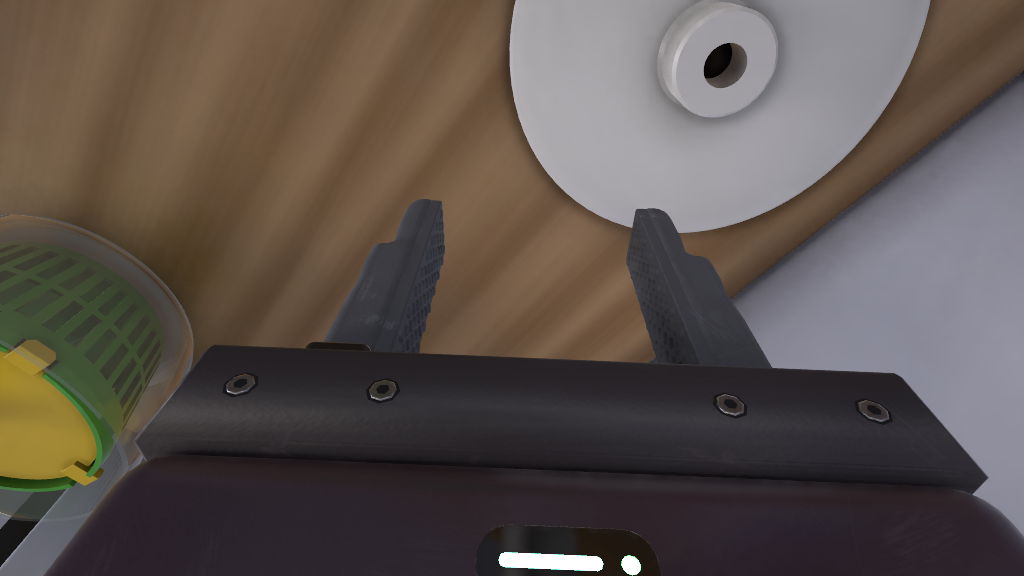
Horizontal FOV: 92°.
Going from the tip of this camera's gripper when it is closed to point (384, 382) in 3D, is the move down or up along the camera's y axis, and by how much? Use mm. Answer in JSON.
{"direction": "down", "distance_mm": 33}

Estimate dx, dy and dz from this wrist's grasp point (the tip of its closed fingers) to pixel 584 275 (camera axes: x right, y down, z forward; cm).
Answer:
(3.8, 1.1, 14.9)

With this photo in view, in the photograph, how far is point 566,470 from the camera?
0.211ft

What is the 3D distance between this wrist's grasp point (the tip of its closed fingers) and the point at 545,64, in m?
0.112

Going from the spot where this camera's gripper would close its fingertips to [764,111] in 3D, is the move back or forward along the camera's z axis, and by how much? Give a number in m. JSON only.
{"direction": "forward", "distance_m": 0.079}

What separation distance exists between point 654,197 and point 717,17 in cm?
9.2

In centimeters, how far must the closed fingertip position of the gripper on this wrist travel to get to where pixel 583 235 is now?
13.8

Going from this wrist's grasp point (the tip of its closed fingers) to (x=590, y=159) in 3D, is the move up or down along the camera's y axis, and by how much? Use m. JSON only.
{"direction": "up", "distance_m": 0.049}

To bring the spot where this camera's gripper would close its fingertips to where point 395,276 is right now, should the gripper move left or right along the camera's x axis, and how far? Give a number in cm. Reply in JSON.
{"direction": "left", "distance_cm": 3.6}

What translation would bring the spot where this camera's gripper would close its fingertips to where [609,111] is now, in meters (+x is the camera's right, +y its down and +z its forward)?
(0.040, -0.069, 0.082)

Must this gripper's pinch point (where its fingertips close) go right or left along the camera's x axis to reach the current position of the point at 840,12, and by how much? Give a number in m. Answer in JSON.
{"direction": "right", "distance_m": 0.136}

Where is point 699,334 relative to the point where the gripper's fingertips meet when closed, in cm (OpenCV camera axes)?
(3.2, 2.9, -5.7)

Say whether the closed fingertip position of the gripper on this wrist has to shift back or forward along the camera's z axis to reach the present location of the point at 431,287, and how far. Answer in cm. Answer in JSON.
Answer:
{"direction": "back", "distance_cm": 1.9}

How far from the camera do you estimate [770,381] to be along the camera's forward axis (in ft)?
0.249

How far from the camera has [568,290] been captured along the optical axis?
31.9 centimetres

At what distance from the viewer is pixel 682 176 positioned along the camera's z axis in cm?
26.2

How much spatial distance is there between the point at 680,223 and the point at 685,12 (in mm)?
106

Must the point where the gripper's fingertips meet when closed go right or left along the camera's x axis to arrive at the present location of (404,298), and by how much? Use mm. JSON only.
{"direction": "left", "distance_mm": 33}

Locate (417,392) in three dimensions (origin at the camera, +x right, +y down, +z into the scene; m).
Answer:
(-0.014, 0.015, 0.072)

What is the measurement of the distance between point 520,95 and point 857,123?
0.548ft
